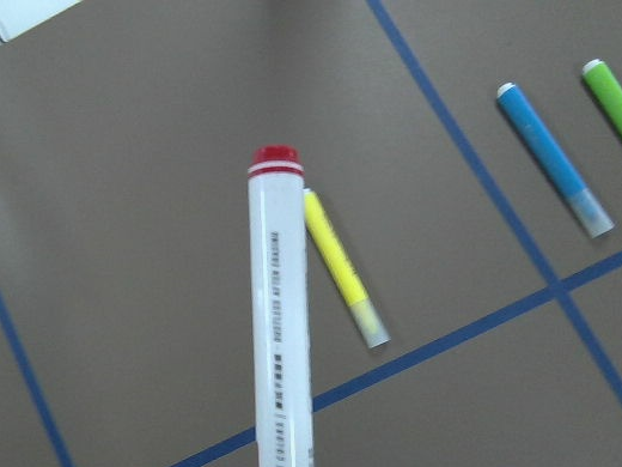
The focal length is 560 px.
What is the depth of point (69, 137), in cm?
47.5
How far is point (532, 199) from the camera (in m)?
0.417
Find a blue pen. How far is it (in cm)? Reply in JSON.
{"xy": [567, 180], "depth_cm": 40.4}
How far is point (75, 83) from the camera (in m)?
0.481
